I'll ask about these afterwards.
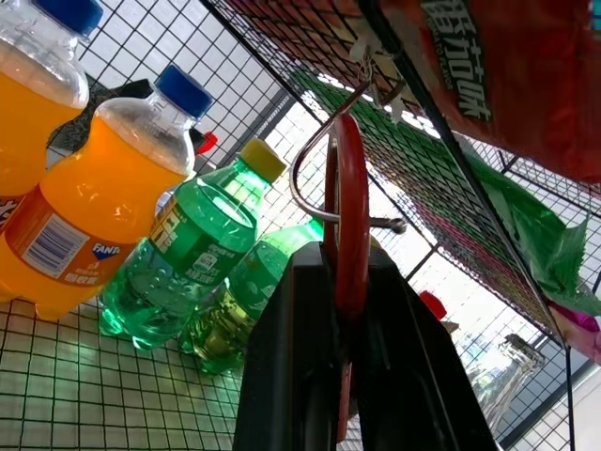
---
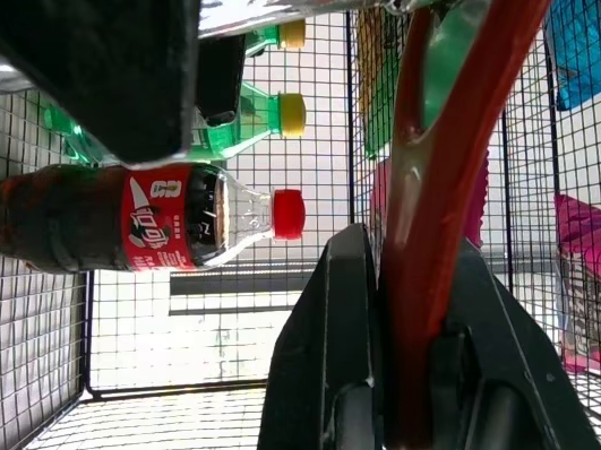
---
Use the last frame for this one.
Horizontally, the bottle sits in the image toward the left.
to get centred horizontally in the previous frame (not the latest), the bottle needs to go right.
